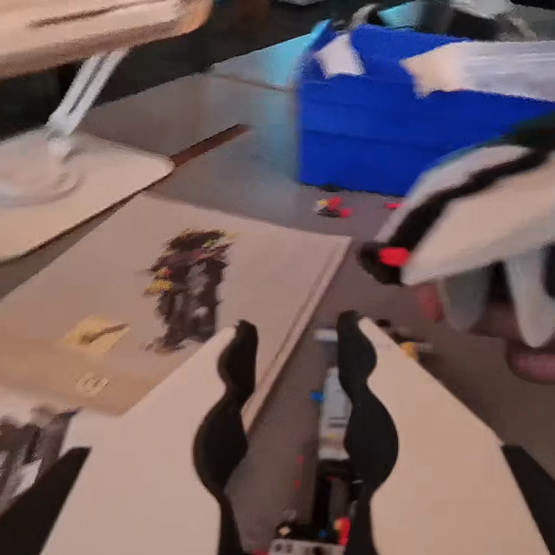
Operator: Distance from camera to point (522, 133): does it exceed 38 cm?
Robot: No.
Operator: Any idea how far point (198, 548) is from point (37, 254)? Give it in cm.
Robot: I get 40.5 cm.
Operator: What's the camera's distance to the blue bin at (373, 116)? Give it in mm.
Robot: Approximately 523 mm.
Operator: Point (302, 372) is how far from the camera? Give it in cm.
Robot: About 33.6 cm from the camera.
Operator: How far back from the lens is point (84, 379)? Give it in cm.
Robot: Somewhere near 31.4 cm.
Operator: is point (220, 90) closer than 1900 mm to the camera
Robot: Yes.
